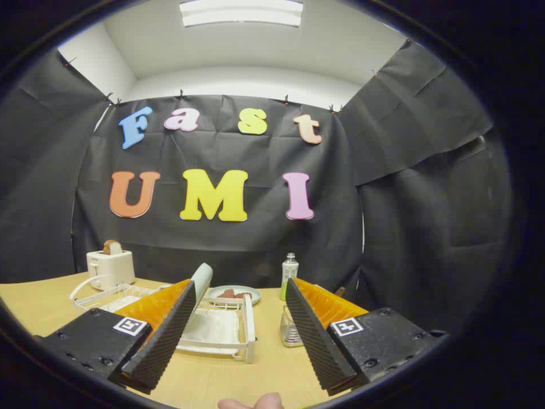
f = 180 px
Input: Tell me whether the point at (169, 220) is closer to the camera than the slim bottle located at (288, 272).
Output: no
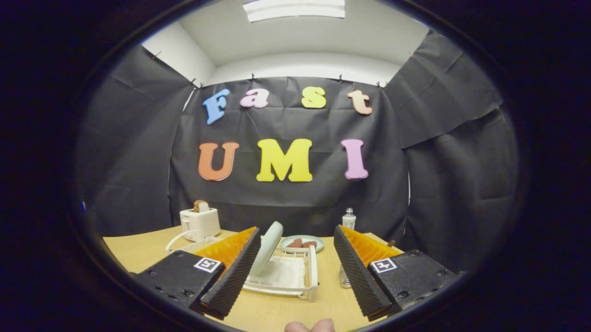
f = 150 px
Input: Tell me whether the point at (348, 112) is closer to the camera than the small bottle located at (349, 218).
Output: no
